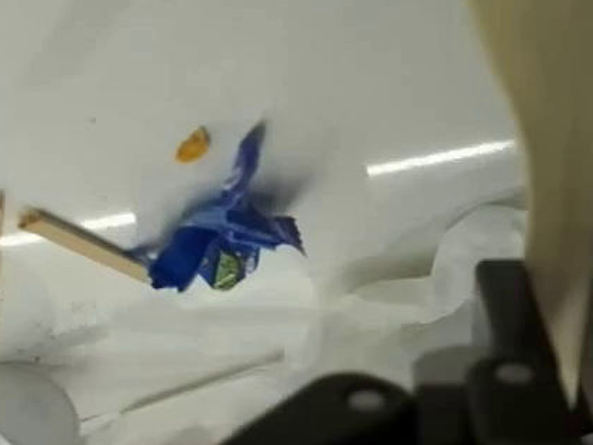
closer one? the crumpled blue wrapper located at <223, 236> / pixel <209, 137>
pixel <209, 137>
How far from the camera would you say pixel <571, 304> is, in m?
It's 0.158 m away.
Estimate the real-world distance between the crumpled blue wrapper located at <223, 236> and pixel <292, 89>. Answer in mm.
About 61 mm apart.
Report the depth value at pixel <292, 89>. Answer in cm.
Approximately 23.3 cm.
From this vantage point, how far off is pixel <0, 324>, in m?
I'd say 0.307 m.
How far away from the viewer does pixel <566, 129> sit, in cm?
Close to 15.6 cm.
